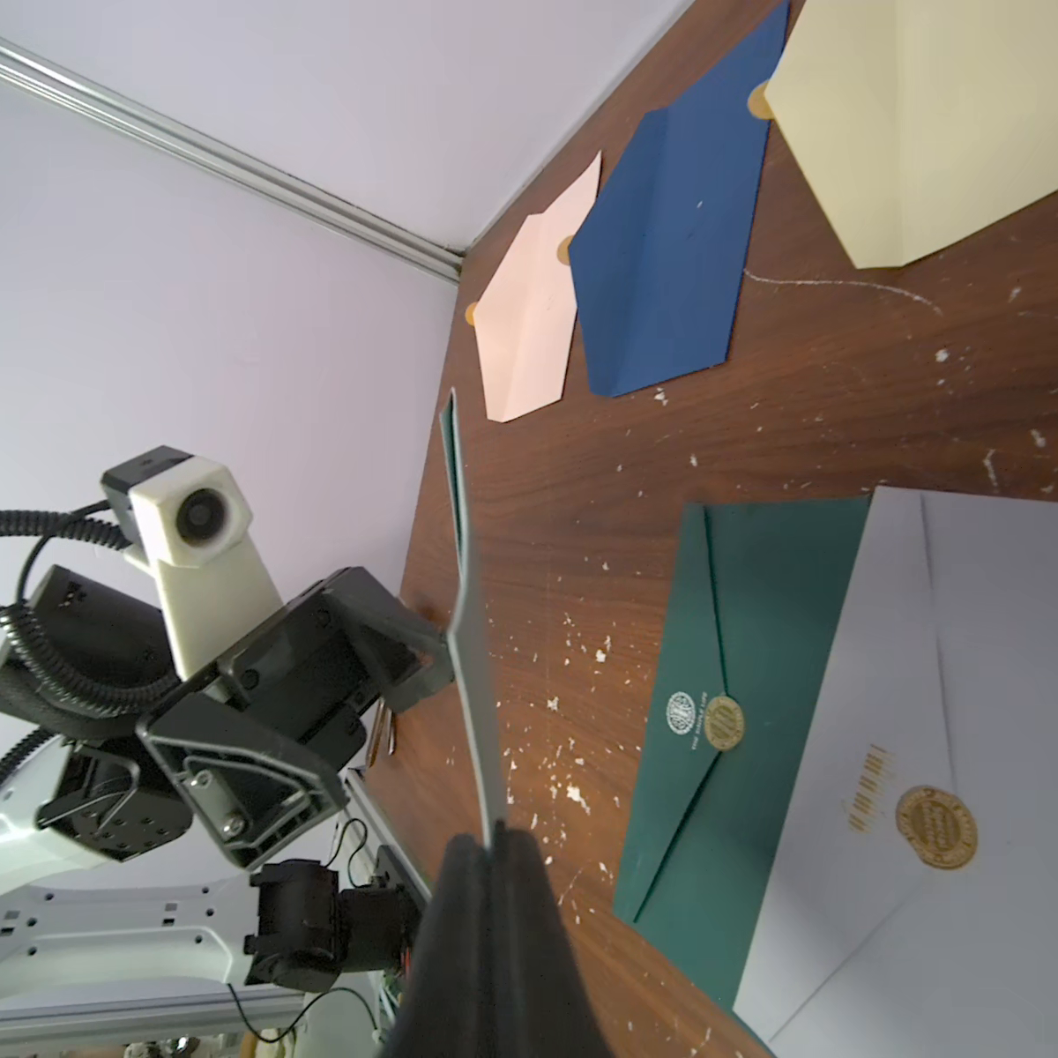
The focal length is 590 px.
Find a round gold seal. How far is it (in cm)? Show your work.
Position in the image: (933, 821)
Edges: (912, 846), (964, 806)
Size in pixels = sqrt((964 - 912)**2 + (846 - 806)**2) = 66 px
Physical size ~ 2.3 cm
Distance = focal length * physical size / size in pixels = 590 * 2.3 / 66 = 20.6 cm
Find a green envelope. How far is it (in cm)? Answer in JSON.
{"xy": [763, 556], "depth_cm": 32.3}
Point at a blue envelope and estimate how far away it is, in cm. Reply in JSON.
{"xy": [663, 236], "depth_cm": 46.0}
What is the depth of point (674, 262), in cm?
44.2
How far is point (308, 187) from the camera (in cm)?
84.2
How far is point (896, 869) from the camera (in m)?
0.225
